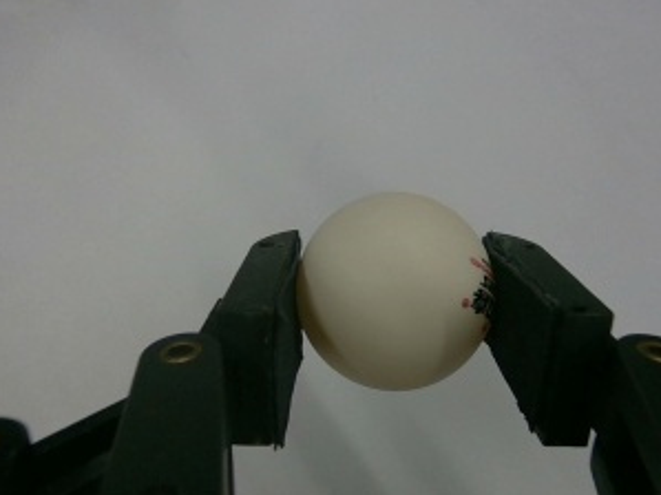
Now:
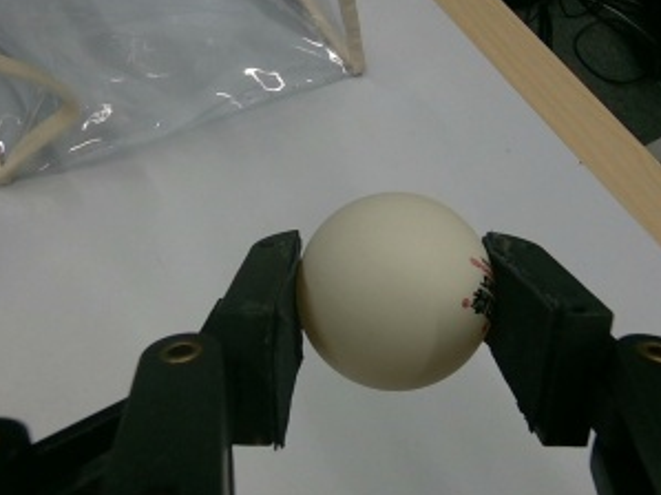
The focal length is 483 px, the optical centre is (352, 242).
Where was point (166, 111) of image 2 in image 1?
out of view
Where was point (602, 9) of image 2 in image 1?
out of view
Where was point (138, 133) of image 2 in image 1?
out of view
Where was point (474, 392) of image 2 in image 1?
[566, 179]
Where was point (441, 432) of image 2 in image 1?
[532, 219]
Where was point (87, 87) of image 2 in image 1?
out of view
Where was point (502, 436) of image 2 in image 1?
[606, 223]
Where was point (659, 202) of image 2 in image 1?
out of view
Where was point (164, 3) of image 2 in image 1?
out of view
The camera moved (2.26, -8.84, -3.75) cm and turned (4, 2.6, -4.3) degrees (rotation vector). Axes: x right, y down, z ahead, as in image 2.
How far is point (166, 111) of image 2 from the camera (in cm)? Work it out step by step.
Match in image 1: out of view, so can't triangulate
Depth by eye: about 30.7 cm
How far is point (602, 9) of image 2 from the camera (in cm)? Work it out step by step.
Match in image 1: out of view, so can't triangulate
Depth by eye: about 154.9 cm
